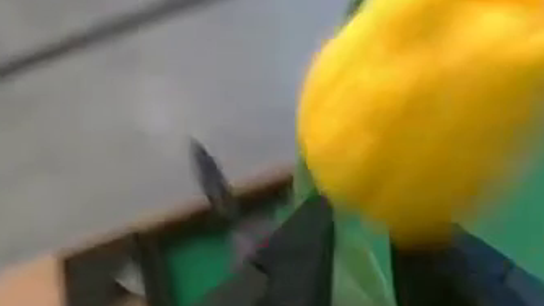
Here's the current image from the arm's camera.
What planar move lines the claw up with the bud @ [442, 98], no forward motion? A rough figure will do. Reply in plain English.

It needs 1cm to the right and 3cm up.

